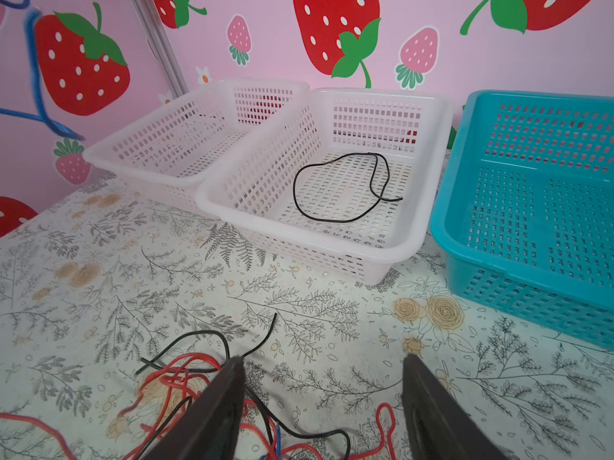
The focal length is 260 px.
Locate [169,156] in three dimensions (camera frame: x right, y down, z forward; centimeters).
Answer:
(-28.2, -14.1, 55.1)

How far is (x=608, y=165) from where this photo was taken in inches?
14.00

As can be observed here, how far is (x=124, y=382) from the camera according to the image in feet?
0.945

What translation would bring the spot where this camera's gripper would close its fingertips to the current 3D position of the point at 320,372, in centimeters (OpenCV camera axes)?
(0.7, 8.5, 16.6)

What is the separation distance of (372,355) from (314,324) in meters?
0.071

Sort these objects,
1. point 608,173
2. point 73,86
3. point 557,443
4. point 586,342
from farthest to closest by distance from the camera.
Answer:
point 73,86 → point 608,173 → point 586,342 → point 557,443

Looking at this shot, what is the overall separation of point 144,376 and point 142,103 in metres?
0.675

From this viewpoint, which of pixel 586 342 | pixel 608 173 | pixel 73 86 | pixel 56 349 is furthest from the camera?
pixel 73 86

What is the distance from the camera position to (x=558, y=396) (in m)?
0.216

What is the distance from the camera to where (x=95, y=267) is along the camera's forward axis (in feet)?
1.348

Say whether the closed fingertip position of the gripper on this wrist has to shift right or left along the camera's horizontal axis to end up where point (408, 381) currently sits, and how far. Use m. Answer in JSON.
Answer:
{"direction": "right", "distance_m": 0.029}

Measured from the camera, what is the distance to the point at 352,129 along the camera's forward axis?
0.503 metres

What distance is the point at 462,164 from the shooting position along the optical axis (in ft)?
1.004

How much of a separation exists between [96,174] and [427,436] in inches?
32.27

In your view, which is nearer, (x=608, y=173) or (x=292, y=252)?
(x=292, y=252)

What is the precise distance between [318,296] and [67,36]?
71.4 centimetres

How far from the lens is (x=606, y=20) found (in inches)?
12.63

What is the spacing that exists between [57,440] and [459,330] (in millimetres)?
406

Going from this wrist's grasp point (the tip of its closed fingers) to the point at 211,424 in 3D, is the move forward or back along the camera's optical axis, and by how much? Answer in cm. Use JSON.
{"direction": "back", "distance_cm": 2.2}

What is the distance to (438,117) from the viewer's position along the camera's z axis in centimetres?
40.0

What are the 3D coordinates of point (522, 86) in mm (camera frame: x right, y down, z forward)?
(363, -226, 406)

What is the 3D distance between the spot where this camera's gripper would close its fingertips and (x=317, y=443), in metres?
0.178

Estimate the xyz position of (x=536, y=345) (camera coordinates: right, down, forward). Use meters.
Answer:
(0.230, 0.108, 0.244)

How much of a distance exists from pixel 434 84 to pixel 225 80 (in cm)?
46.1

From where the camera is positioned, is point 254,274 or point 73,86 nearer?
point 254,274

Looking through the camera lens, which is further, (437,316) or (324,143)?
(324,143)

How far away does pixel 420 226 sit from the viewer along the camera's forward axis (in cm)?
22.8
